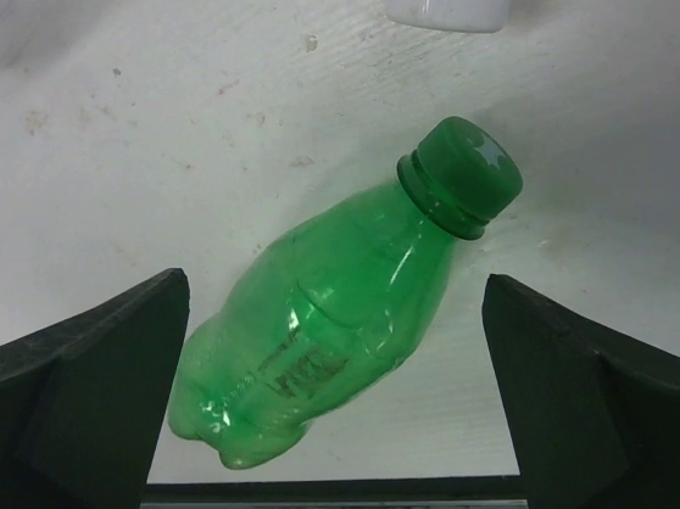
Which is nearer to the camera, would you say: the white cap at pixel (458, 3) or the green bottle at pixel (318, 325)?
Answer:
white cap
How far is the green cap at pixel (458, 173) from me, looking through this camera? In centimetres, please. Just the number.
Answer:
14
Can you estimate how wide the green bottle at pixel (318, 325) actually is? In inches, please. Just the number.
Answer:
2
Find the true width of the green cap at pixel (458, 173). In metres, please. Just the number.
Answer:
0.03
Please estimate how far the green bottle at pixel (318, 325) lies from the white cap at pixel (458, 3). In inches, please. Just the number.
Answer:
4
